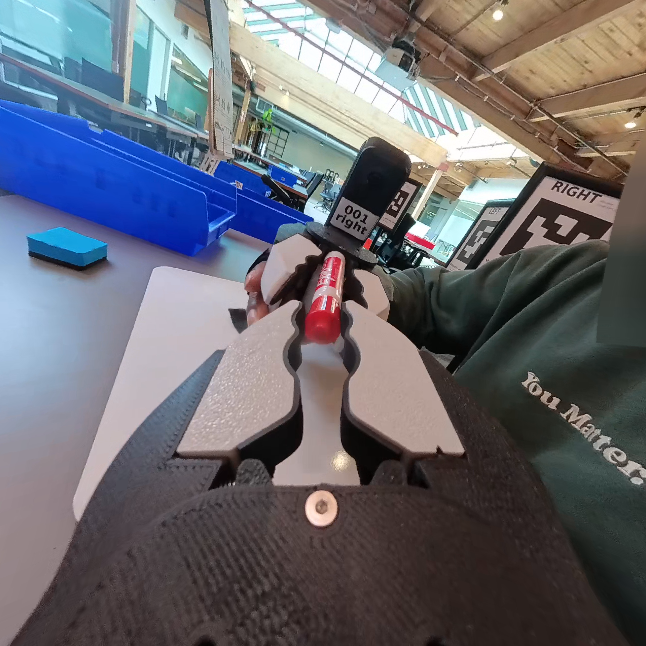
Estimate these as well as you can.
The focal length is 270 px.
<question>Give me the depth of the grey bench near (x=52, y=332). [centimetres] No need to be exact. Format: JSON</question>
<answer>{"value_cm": 21}</answer>
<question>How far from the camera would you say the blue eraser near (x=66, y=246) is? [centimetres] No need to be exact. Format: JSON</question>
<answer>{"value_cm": 28}</answer>
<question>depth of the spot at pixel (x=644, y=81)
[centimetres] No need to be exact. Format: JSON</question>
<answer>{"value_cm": 308}</answer>
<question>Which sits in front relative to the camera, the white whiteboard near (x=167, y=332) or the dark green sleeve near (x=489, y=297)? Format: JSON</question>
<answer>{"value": "white whiteboard"}</answer>
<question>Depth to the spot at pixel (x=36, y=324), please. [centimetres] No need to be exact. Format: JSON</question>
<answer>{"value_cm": 22}</answer>
